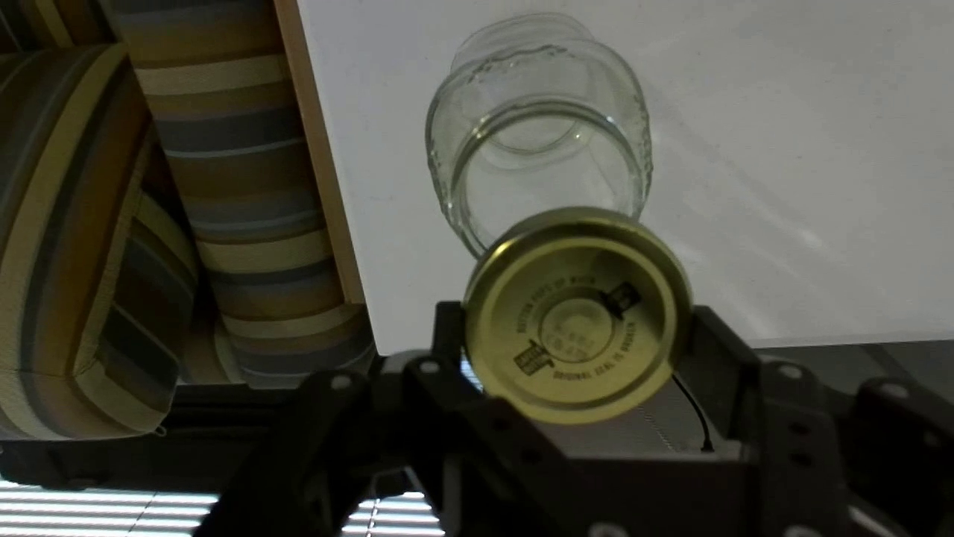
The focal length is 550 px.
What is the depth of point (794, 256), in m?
0.361
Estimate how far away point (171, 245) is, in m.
0.431
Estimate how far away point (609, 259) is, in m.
0.152
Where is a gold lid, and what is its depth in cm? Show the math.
Pixel: (577, 299)
Endpoints: (465, 319), (690, 311)
Apparent span = √((690 - 465)² + (319 - 311)²) = 225 px
True span ≈ 6.3 cm
Distance = focal length × true span / apparent span = 550 × 6.3 / 225 = 15.4 cm
